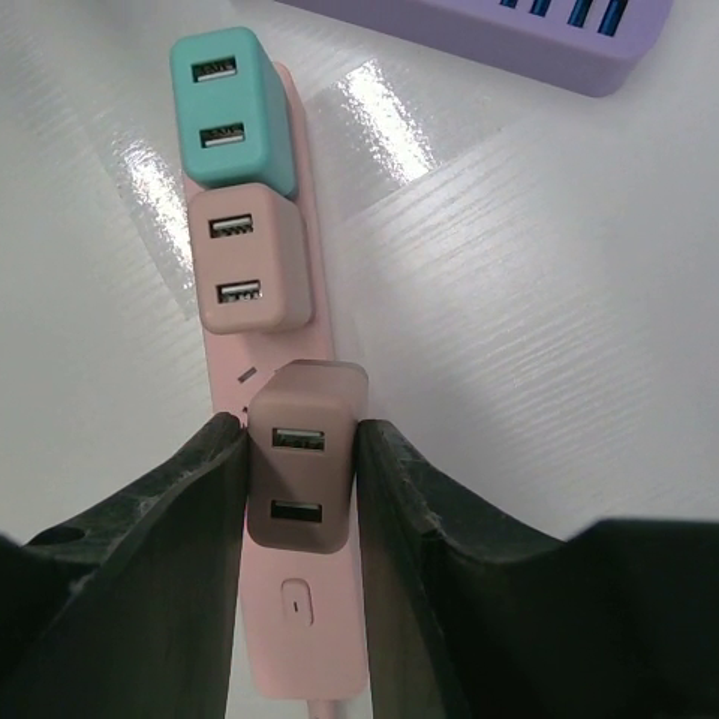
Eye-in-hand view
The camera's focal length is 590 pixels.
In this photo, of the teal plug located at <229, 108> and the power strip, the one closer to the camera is the teal plug.
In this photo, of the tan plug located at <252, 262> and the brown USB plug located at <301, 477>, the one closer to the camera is the brown USB plug.
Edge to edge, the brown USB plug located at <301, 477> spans 22 mm.
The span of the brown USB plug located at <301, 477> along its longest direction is 50 mm.
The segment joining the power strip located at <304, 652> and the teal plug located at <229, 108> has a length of 184 mm.
